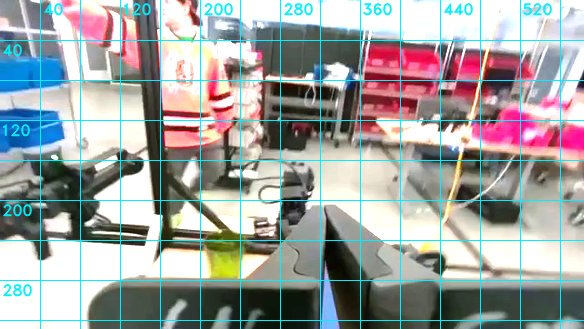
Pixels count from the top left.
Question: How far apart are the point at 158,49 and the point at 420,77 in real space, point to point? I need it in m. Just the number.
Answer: 3.775

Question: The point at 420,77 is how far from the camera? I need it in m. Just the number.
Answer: 3.767

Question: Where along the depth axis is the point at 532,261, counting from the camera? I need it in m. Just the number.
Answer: 2.169

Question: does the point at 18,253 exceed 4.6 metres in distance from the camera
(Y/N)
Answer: N

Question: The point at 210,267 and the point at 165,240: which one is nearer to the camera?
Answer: point at 210,267

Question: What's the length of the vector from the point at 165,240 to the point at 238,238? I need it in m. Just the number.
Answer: 0.261

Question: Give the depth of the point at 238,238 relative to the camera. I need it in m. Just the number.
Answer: 0.683

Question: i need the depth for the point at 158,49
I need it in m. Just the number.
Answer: 0.646

